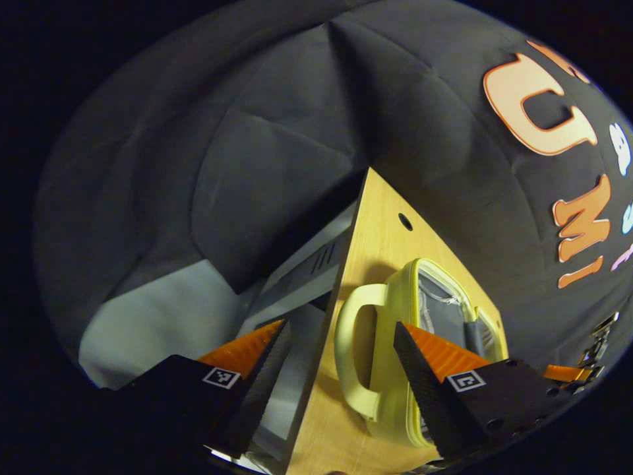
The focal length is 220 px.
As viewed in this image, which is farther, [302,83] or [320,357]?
[302,83]

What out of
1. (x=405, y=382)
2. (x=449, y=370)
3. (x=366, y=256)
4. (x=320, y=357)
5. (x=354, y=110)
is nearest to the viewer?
(x=449, y=370)

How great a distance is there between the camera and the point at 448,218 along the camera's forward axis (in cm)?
46.3

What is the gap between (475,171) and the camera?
14.02 inches

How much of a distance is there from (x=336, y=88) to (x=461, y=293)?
21.51 inches

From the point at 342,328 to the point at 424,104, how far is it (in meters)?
0.499

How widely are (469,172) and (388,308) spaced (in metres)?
0.408

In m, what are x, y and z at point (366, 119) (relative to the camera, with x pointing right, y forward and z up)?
(0.109, 0.425, 0.324)

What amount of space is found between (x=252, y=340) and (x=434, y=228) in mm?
549

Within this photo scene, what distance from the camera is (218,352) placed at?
3.63 inches

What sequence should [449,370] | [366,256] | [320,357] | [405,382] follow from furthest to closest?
1. [366,256]
2. [320,357]
3. [405,382]
4. [449,370]

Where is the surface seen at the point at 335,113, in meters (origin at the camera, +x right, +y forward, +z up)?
(0.034, 0.430, 0.344)

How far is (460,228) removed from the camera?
460 mm

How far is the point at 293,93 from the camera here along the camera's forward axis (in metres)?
0.382

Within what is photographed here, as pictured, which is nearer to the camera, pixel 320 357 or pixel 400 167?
pixel 320 357

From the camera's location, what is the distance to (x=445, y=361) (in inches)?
2.95

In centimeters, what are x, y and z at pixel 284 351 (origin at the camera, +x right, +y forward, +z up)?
(-2.4, 12.3, -8.7)

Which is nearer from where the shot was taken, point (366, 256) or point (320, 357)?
point (320, 357)

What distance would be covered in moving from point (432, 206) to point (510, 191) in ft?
0.718

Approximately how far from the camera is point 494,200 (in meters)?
0.364

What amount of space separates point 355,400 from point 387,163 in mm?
523

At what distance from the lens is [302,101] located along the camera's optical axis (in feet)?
1.326

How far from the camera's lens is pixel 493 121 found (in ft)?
0.869
